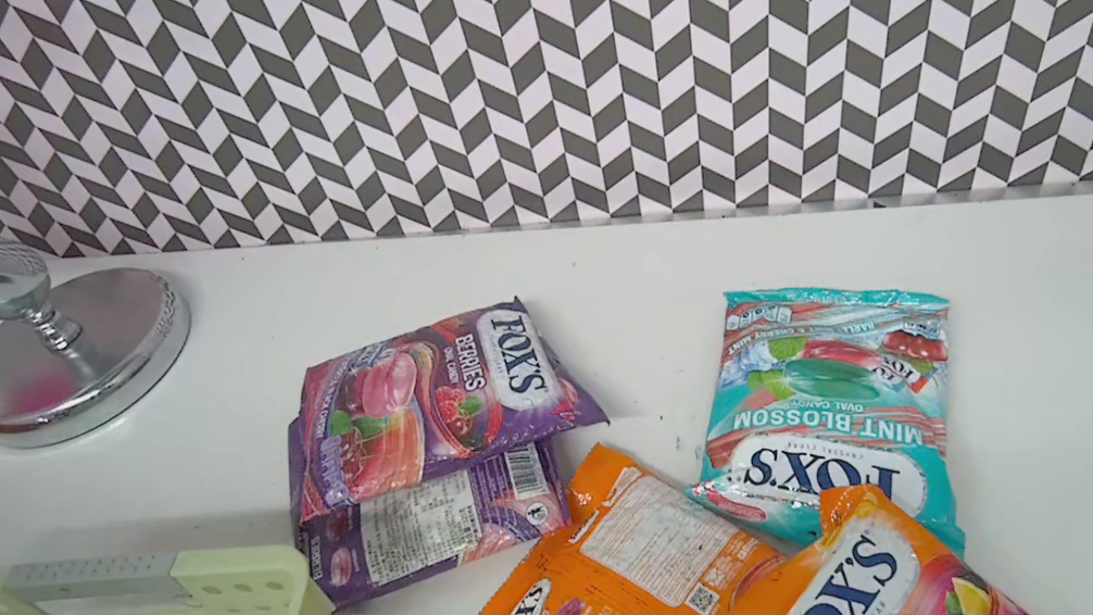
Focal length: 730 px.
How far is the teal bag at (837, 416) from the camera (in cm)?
39.0
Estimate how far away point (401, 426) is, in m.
0.407
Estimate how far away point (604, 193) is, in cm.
57.6
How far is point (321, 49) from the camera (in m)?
0.508
